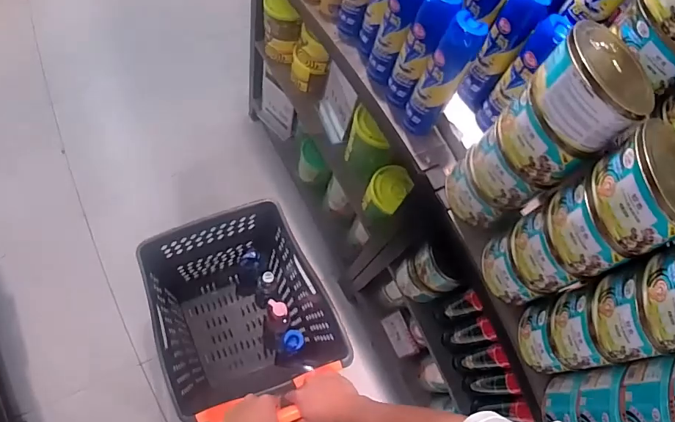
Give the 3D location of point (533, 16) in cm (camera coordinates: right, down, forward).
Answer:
(32.7, -31.7, 64.3)

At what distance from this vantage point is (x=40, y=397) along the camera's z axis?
1.217 m

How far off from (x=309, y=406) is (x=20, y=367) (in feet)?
4.124

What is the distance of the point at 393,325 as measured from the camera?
1352 mm

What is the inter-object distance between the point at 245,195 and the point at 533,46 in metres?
1.603

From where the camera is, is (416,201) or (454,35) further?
(416,201)

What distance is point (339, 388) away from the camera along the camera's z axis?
66.3cm

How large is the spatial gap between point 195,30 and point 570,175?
1.880 meters

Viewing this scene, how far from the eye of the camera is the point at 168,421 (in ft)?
4.228

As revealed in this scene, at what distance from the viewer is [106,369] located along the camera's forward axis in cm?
131.5

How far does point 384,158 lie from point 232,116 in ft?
3.912

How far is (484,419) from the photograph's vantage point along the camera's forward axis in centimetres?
40.3

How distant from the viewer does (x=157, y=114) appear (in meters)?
2.011

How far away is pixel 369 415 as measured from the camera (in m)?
0.570

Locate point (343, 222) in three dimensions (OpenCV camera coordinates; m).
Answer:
(0.017, 0.034, 1.411)

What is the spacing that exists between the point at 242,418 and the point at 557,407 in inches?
20.67

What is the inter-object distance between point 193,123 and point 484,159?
168.0 centimetres

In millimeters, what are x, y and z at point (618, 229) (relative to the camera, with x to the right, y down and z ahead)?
(346, 13, 478)

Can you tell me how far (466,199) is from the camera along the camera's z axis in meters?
0.769
